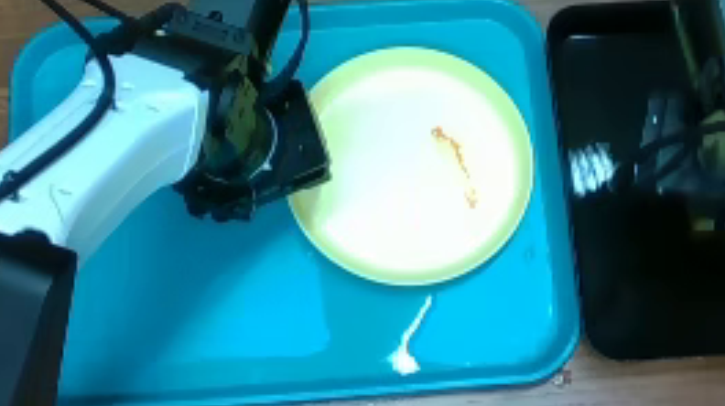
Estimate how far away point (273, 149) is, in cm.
81.4
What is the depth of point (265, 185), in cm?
82.5
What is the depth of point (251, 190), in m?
0.827
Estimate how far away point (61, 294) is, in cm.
47.9
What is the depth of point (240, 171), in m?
0.794
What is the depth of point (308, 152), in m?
0.823
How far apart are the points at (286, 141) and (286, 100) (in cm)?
2.9
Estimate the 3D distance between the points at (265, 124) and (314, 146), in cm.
4.1
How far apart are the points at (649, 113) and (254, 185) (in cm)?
26.5
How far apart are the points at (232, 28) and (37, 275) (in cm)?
29.0
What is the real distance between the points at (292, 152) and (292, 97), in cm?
3.8
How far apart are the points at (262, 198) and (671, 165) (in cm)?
26.7
